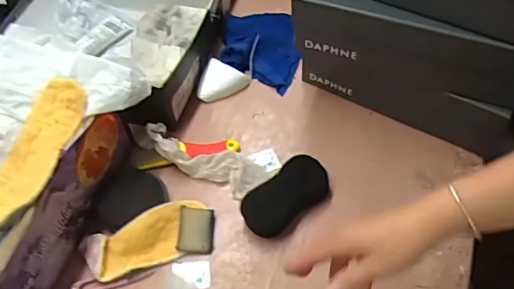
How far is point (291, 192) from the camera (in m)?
0.623
